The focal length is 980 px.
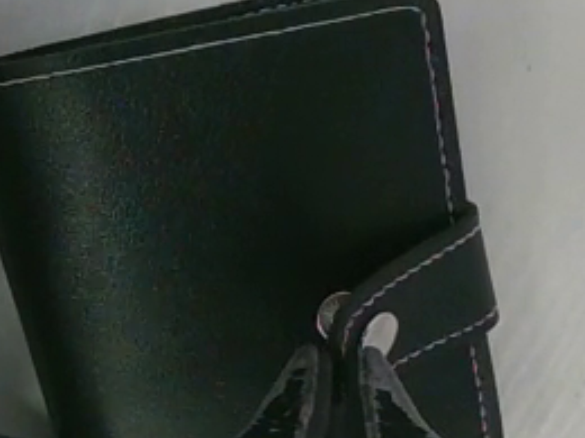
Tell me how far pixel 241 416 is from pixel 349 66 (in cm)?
6.2

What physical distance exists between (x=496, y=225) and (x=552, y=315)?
23 millimetres

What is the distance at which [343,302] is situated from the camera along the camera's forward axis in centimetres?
15.7

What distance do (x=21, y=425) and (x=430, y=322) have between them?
0.079m

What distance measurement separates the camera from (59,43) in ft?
0.550

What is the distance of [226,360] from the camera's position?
0.164 meters

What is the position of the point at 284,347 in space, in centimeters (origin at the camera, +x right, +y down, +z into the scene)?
(-0.1, 2.2, 16.4)

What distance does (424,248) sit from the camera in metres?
0.158

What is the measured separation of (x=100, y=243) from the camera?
157 mm

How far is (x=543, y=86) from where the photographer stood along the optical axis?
18.3 cm

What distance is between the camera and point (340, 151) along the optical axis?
158mm

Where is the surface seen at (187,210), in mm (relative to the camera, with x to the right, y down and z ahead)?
(-16, -1, 157)

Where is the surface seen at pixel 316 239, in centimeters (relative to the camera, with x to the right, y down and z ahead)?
(0.4, 0.3, 16.1)

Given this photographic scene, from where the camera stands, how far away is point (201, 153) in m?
0.156

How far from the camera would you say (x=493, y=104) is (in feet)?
0.597

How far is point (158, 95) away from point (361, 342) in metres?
0.050

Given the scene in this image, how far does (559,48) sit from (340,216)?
5.7 centimetres

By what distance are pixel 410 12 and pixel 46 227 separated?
68 millimetres
